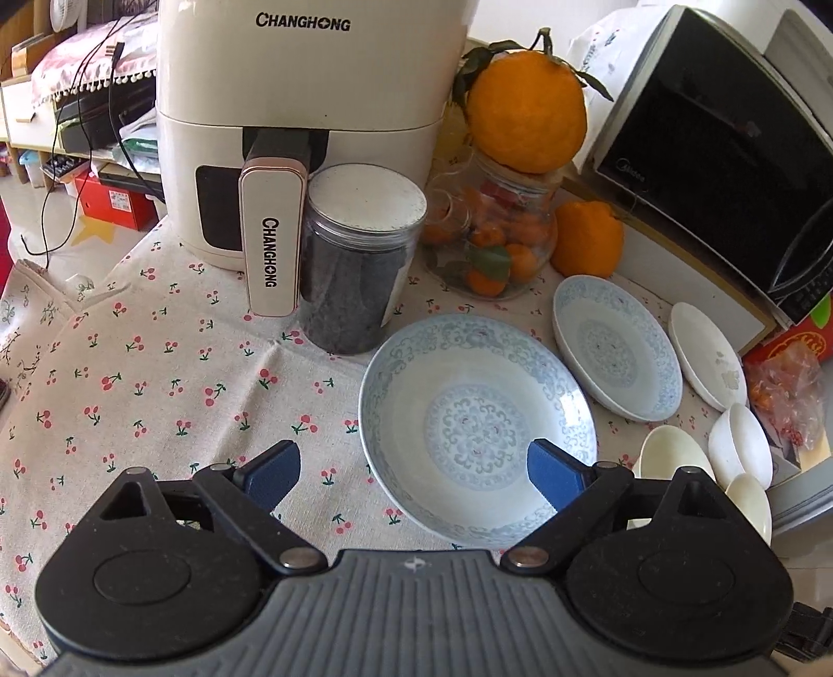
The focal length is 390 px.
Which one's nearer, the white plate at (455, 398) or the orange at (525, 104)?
the orange

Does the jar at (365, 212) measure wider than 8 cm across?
no

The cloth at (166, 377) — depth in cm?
20.6 cm

